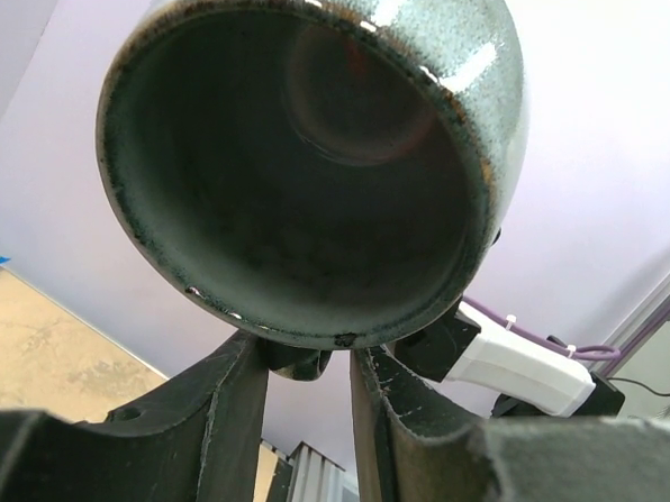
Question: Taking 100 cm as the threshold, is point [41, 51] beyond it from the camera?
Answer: no

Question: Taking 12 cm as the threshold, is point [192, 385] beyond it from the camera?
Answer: no

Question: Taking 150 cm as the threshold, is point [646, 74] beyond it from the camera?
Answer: no

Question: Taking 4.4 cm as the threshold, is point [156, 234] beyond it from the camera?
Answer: yes

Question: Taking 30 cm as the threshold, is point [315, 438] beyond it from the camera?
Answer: yes

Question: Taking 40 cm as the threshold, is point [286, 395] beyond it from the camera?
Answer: yes

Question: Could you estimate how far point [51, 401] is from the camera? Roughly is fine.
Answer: 56 cm

